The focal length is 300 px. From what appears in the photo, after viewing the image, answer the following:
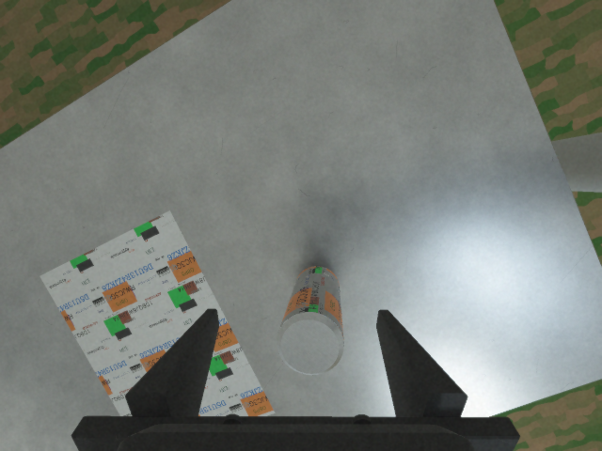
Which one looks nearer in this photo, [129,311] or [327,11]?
[327,11]

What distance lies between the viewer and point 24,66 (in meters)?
1.034

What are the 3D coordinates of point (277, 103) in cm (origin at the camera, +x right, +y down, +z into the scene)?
(-2.7, -13.7, 33.2)

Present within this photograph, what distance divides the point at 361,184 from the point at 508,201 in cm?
16.0

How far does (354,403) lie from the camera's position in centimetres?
37.8

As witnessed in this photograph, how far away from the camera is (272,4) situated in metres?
0.317

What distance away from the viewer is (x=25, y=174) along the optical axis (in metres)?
0.376

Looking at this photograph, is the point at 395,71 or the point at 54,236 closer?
the point at 395,71

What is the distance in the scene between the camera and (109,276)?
1.264ft

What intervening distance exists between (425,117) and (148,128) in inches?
12.51

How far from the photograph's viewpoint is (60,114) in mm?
359

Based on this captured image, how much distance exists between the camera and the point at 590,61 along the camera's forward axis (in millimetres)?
863

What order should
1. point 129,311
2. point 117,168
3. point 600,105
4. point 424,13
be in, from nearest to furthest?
point 424,13 → point 117,168 → point 129,311 → point 600,105

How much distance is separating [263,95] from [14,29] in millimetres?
1282

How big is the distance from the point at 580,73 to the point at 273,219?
109.3 centimetres

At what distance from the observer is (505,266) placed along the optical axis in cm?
33.4

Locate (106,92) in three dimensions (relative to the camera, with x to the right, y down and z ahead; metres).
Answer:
(-0.230, -0.157, 0.350)

